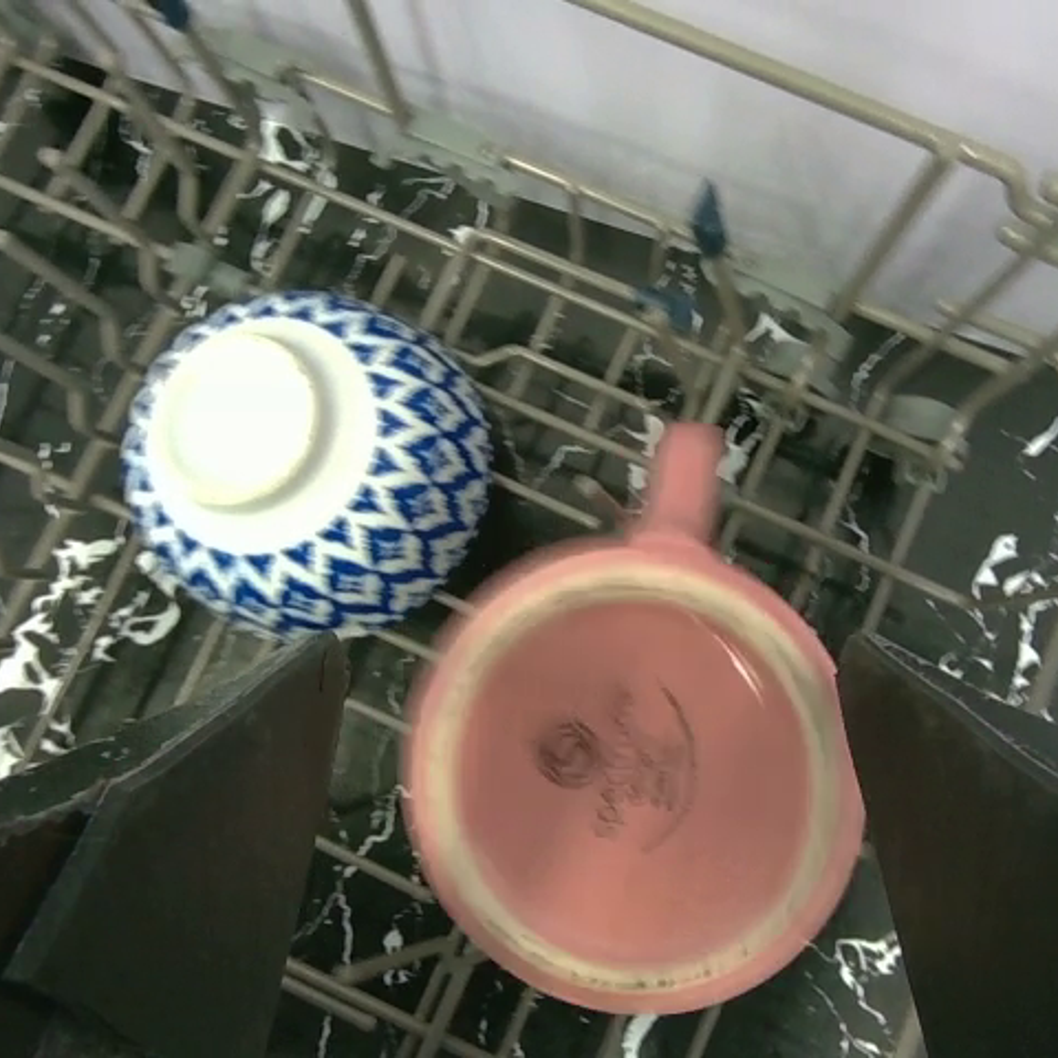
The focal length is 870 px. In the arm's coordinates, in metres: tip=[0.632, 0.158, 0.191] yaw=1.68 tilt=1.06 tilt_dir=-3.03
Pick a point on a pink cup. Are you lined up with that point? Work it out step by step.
Pink cup: pixel (633, 807)
Going straight down, the gripper lands at: (589, 656)
Offset right in the picture ≈ 0.008 m
Offset up in the picture ≈ -0.028 m
Picture right, in the arm's axes = (cos(yaw), sin(yaw)) = (cos(1.68), sin(1.68)) = (-0.109, 0.994)
Picture up, in the arm's axes = (-sin(yaw), cos(yaw)) = (-0.994, -0.109)
Move = offset right × picture right + offset up × picture up = 0.008 × (-0.109, 0.994) + (-0.028) × (-0.994, -0.109) = (0.027, 0.011) m
Goal = tip + move = (0.632, 0.158) + (0.027, 0.011) = (0.659, 0.169) m
Length of the move = √(0.027² + 0.011²) = 0.029 m
Lined up (within 0.02 m)? 0.029 ≥ 0.02, so no
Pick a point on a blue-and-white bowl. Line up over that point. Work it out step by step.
Blue-and-white bowl: pixel (303, 463)
Going straight down, the gripper lands at: (589, 656)
Offset right in the picture ≈ -0.079 m
Offset up in the picture ≈ 0.056 m
Picture right, in the arm's axes = (cos(yaw), sin(yaw)) = (cos(1.68), sin(1.68)) = (-0.109, 0.994)
Picture up, in the arm's axes = (-sin(yaw), cos(yaw)) = (-0.994, -0.109)
Move = offset right × picture right + offset up × picture up = -0.079 × (-0.109, 0.994) + 0.056 × (-0.994, -0.109) = (-0.047, -0.085) m
Goal = tip + move = (0.632, 0.158) + (-0.047, -0.085) = (0.585, 0.073) m
Length of the move = √((-0.047)² + (-0.085)²) = 0.097 m
Lined up before the move (within 0.02 m)? 0.097 ≥ 0.02, so no
